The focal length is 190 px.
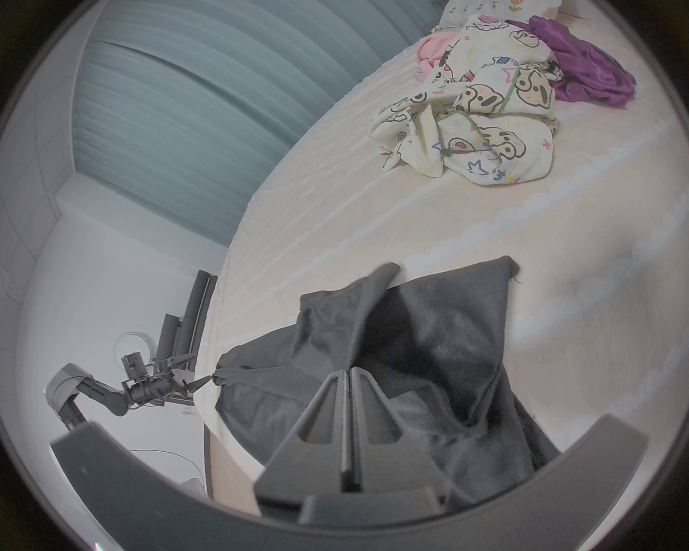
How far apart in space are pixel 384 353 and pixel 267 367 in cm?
19.2

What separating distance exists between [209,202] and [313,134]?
1.57 m

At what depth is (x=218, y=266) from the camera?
7.128 ft

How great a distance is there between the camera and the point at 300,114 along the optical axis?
1046mm

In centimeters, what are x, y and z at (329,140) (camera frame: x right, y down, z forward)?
(-4.5, -42.6, 50.6)

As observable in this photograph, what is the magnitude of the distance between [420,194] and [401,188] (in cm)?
3.2

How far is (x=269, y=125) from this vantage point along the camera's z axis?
3.579 feet

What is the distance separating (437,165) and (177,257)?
2.74m

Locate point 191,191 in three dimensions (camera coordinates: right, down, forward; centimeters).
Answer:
(-156.0, -86.0, 147.9)

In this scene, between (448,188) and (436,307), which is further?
(448,188)

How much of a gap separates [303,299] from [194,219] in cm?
239.9

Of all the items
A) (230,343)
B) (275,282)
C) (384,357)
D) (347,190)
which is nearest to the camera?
(384,357)

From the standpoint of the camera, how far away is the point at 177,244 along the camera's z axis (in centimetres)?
183.0

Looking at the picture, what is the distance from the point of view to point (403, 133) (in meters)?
0.18

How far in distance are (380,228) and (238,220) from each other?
2210 mm

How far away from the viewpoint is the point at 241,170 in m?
1.40

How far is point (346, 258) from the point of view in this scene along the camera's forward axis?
0.23 meters

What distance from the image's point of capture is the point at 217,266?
216.4 cm

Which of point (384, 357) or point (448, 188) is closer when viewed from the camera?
point (384, 357)

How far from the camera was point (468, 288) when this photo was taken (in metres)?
0.10

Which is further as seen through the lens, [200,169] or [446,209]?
[200,169]

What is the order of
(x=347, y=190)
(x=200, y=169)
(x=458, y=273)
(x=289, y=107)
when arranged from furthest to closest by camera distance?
1. (x=200, y=169)
2. (x=289, y=107)
3. (x=347, y=190)
4. (x=458, y=273)

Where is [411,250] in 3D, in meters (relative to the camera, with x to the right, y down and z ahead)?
(0.063, -0.023, 0.167)
